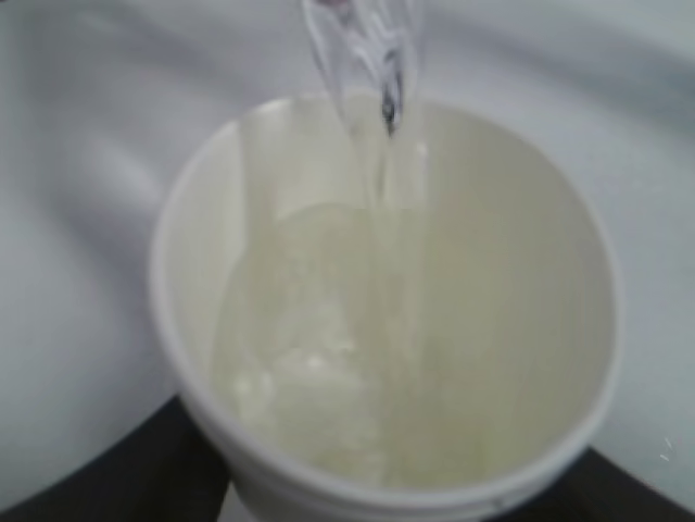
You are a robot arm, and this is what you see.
Point x=428, y=59 has a depth from the camera of 34.7 cm.
Point x=686, y=421 has a depth from the camera of 20.3 cm.
Point x=690, y=288 has a depth from the camera of 24.7 cm.
